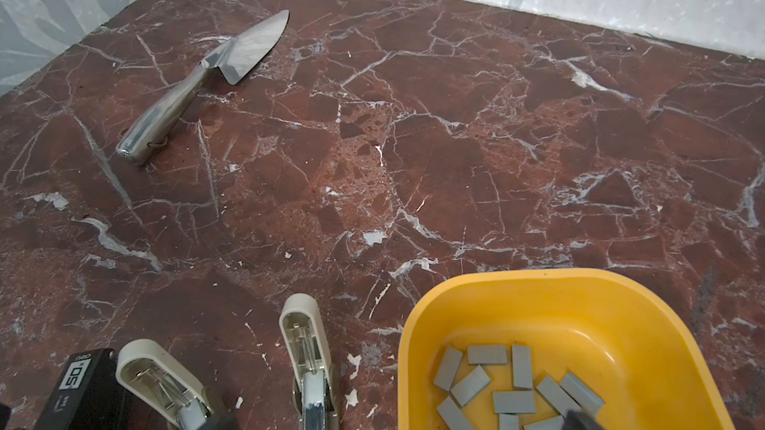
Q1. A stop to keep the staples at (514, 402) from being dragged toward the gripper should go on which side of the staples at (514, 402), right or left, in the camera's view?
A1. Left

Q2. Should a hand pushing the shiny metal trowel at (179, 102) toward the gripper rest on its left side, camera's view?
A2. Yes

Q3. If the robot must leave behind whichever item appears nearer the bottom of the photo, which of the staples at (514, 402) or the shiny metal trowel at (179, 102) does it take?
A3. The shiny metal trowel

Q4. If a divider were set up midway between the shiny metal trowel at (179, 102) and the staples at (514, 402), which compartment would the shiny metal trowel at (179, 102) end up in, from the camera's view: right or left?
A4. Left

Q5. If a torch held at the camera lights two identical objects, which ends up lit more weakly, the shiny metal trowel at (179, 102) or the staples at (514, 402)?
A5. The shiny metal trowel

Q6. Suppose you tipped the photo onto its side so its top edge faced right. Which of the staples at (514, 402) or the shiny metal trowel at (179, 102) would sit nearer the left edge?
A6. The staples

